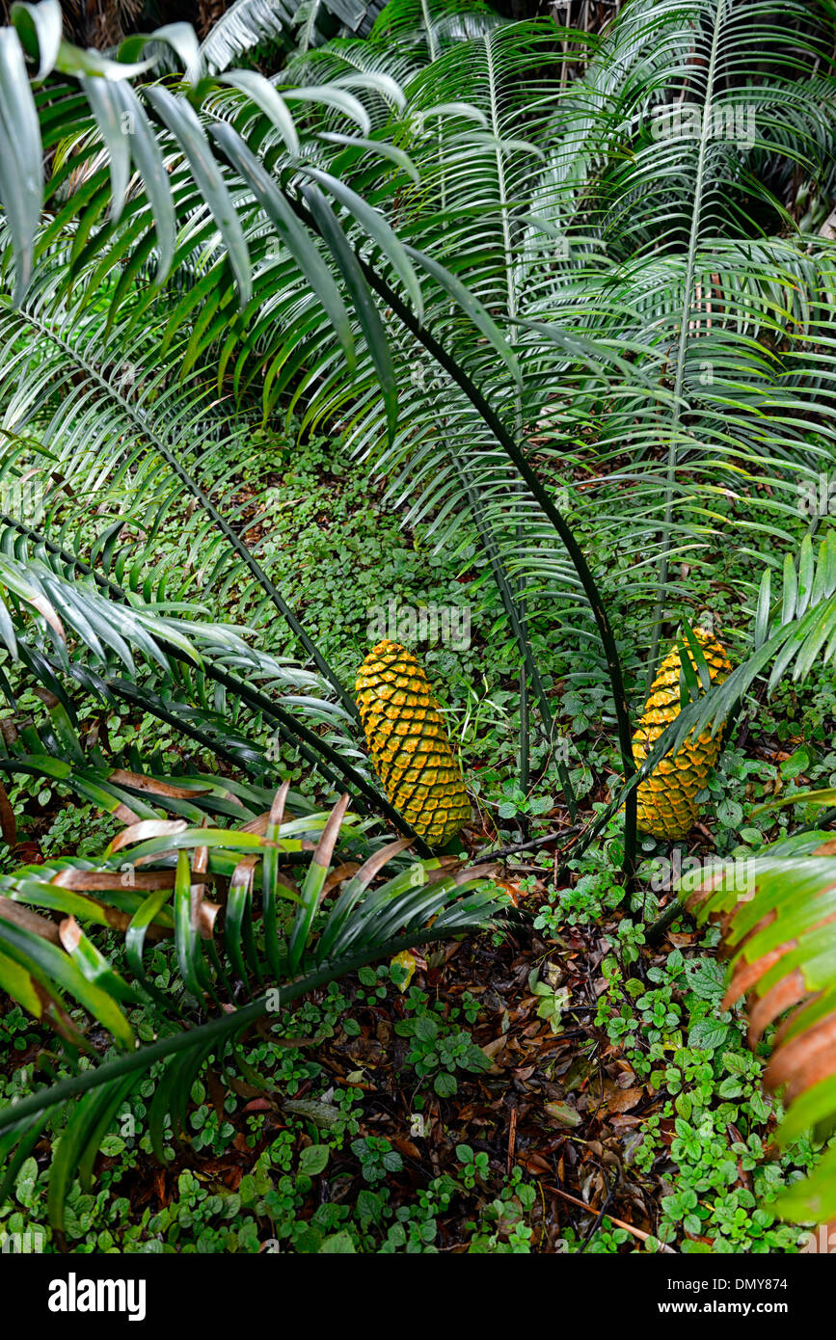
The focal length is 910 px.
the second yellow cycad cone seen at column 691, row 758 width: 0.5 feet.
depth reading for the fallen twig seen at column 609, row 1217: 3.9 feet.
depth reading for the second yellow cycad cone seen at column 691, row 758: 4.6 feet.
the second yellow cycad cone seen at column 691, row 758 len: 1.1 feet.
